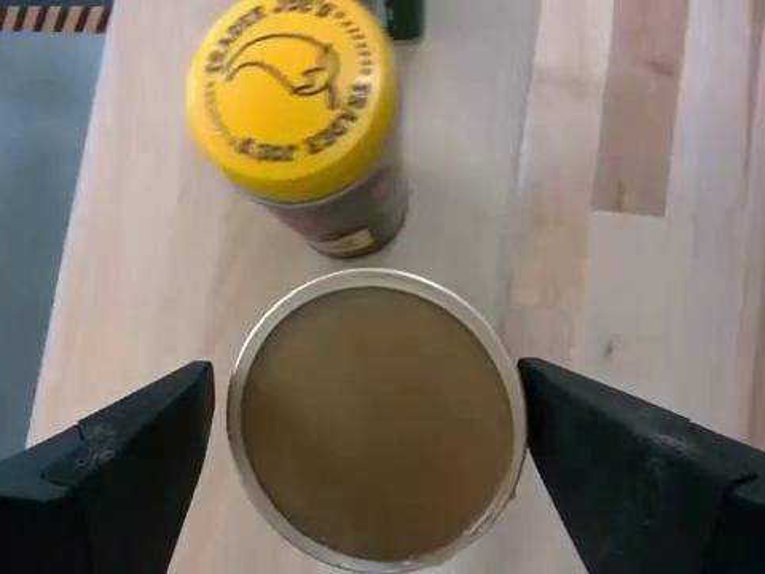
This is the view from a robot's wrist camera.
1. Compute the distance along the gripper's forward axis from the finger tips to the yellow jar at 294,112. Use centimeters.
Roughly 2.2 centimeters.
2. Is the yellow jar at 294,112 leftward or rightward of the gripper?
Left.
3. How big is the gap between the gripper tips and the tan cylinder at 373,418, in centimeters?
Roughly 1.2 centimeters.
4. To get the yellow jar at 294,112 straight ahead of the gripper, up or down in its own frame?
Up.
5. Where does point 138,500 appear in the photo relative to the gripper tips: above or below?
Below.
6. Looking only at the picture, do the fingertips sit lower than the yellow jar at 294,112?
Yes.
